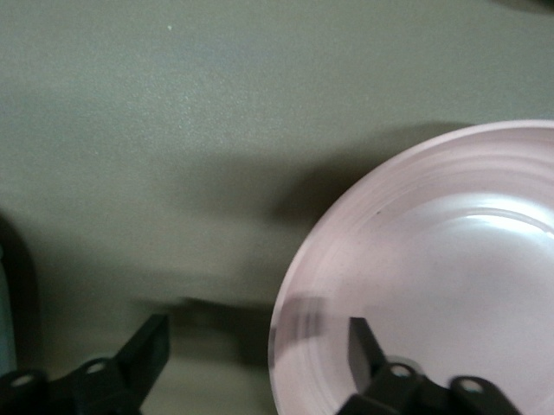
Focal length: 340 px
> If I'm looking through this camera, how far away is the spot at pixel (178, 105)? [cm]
14.9 centimetres.
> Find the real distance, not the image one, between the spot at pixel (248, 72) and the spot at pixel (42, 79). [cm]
9.2 centimetres.
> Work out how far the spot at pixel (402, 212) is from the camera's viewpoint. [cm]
15.5 centimetres.
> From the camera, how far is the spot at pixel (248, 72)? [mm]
146 millimetres.
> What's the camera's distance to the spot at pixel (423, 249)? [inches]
6.2 inches.
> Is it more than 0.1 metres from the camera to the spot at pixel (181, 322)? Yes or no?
Yes.
